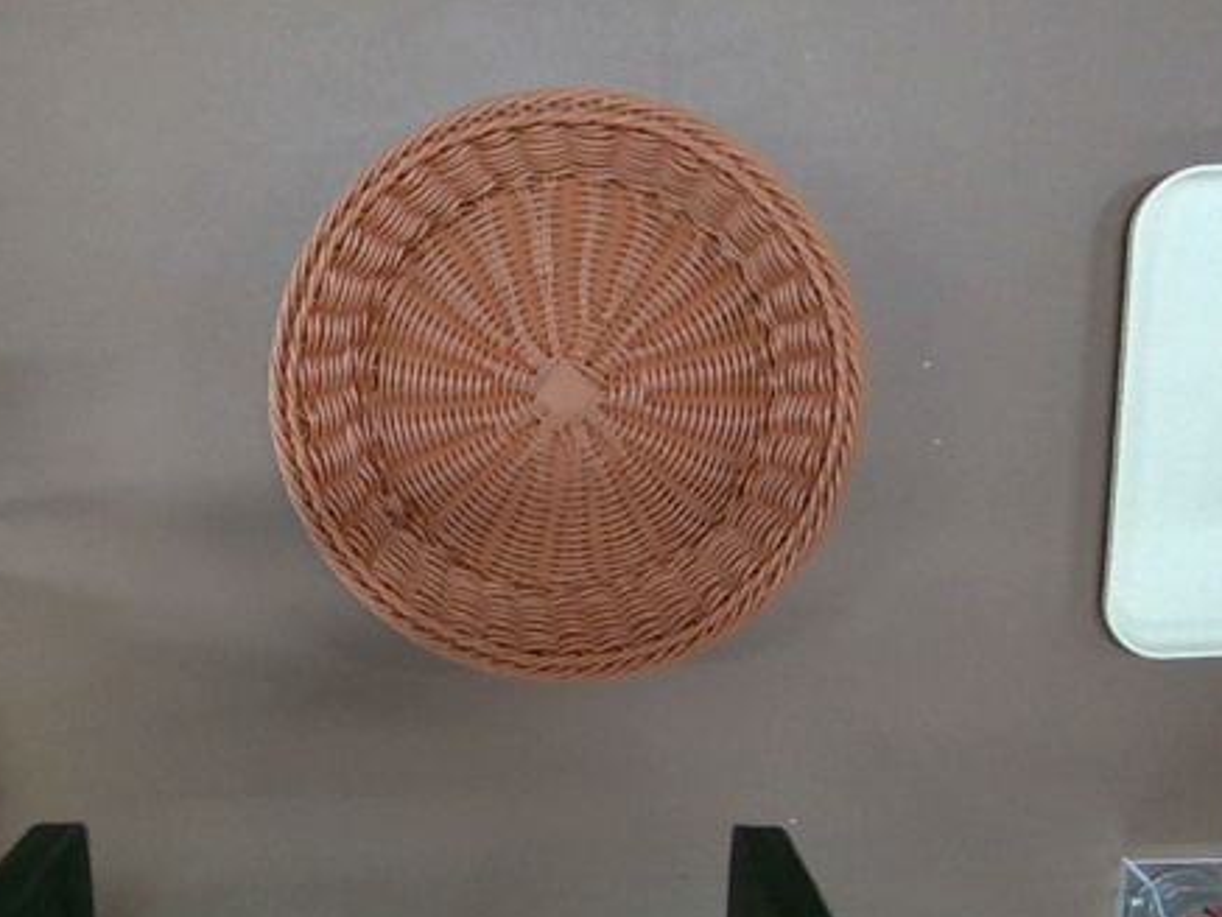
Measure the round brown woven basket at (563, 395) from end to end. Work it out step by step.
Physical size ≈ 29.0 cm
Endpoints: (272, 383), (859, 383)
Size in pixels = 859 - 272 = 587 px
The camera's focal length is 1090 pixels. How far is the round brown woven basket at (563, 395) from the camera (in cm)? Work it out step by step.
Distance = focal length * physical size / size in pixels = 1090 * 29.0 / 587 = 53.9 cm
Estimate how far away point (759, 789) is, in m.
0.637
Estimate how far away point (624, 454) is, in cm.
58.5
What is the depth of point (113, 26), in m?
0.563
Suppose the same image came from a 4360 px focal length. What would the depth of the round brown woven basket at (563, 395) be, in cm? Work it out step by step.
Distance = focal length * physical size / size in pixels = 4360 * 29.0 / 587 = 215.4 cm
